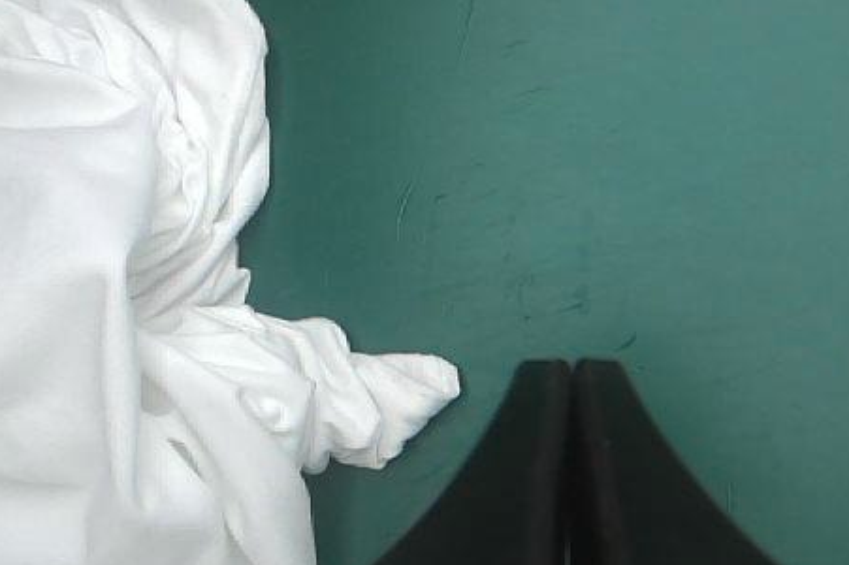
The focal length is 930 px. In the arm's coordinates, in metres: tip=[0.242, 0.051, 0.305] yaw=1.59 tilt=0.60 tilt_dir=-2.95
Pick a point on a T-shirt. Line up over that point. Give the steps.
T-shirt: at (91, 341)
Going straight down, the gripper lands at: (627, 411)
Error right in the picture ~ -0.174 m
Error up in the picture ~ 0.019 m
Picture right, in the arm's axes = (cos(yaw), sin(yaw)) = (cos(1.59), sin(1.59)) = (-0.019, 1.000)
Picture up, in the arm's axes = (-sin(yaw), cos(yaw)) = (-1.000, -0.019)
Move = error right * picture right + error up * picture up = -0.174 * (-0.019, 1.000) + 0.019 * (-1.000, -0.019) = (-0.016, -0.174) m
Target = tip + move = (0.242, 0.051) + (-0.016, -0.174) = (0.226, -0.123) m
Distance to move = sqrt((-0.016)**2 + (-0.174)**2) = 0.175 m
Already lined up (within 0.02 m)? 0.175 >= 0.02, so no
